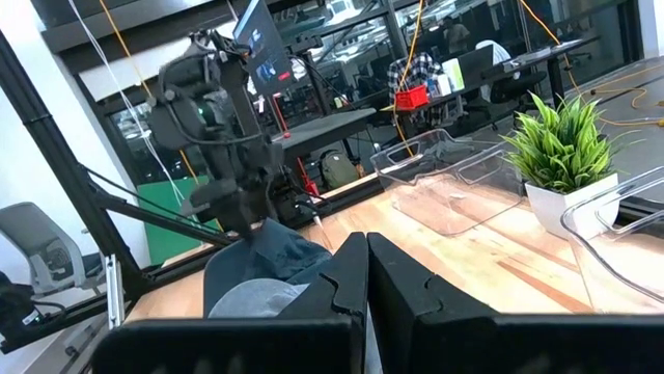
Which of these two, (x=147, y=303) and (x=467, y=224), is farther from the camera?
(x=147, y=303)

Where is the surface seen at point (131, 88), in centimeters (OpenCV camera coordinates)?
(-197.1, -95.1, 319.1)

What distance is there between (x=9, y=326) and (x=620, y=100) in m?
4.578

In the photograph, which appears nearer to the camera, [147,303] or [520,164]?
[520,164]

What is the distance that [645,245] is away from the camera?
1.119ft

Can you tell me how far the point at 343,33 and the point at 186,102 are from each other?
3329mm

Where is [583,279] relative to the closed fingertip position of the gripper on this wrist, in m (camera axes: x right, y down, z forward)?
(0.230, 0.071, 0.219)

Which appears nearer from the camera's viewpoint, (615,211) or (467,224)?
(615,211)

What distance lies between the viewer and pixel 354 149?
298.5cm

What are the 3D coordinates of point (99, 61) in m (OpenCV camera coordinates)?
(-2.206, -1.170, 3.085)

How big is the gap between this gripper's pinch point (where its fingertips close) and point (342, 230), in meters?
0.561

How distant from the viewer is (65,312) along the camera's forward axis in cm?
75.3

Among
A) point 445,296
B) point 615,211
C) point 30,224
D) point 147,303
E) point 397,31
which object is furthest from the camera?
point 397,31

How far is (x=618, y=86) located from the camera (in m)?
3.627

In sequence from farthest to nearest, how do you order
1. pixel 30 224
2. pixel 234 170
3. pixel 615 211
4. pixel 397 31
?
pixel 397 31 > pixel 30 224 > pixel 234 170 > pixel 615 211

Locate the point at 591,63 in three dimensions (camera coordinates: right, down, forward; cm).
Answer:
(289.8, -142.5, 382.0)

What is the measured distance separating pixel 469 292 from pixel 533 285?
6.5 cm

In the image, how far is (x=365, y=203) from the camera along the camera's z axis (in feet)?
2.526

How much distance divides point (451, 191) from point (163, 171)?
3550mm

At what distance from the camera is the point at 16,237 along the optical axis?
223.4 centimetres

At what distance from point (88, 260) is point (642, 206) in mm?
3005

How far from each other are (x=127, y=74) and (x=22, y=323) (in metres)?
3.083

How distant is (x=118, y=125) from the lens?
323.8 centimetres

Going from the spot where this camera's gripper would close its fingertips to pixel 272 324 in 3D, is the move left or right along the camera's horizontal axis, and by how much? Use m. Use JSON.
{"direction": "left", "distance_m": 0.017}

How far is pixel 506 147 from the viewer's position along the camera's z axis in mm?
451

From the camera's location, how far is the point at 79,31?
293.6cm

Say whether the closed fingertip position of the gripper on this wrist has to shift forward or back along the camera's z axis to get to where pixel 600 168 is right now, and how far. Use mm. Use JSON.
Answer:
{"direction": "forward", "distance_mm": 236}
